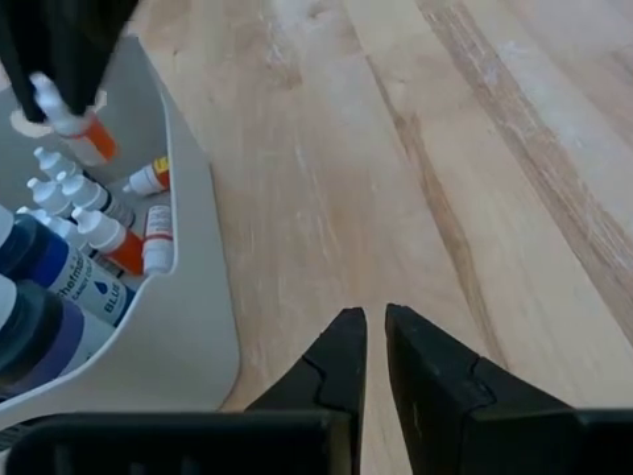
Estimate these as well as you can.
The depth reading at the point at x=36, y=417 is 0.126 m.
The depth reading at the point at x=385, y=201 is 0.225 m.
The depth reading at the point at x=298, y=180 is 0.252 m.
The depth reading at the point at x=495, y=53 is 0.260 m.
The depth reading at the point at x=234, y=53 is 0.353 m.
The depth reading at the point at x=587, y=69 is 0.233 m.
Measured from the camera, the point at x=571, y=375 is 0.154 m away.
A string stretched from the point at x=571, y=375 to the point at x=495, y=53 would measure 0.197 m.
